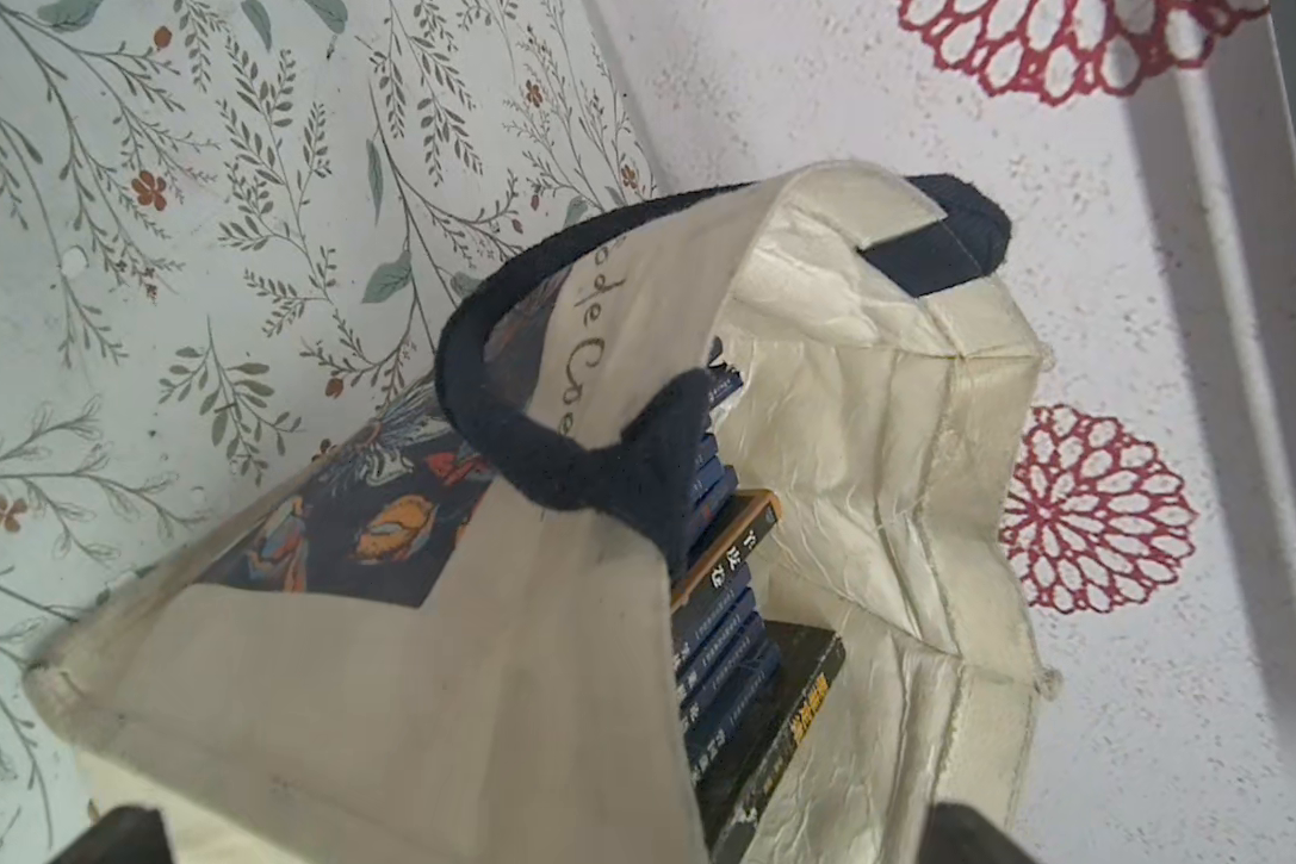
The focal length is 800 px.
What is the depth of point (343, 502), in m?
0.267
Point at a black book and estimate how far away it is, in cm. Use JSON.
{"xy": [737, 782], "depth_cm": 32.6}
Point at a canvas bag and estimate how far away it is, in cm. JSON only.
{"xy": [379, 692], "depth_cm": 20.2}
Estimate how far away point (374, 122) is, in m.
0.403
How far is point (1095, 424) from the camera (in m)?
0.529
